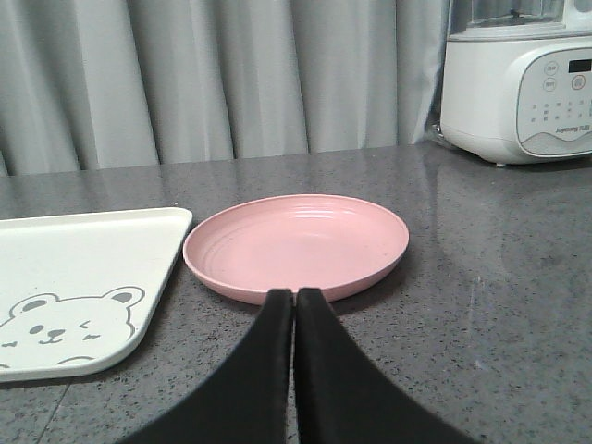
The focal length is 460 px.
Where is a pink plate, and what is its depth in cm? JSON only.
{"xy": [336, 244], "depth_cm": 43.3}
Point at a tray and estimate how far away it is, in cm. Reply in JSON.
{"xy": [85, 277], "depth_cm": 41.1}
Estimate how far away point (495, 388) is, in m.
0.27
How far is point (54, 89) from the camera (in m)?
0.74
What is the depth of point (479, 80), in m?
0.61
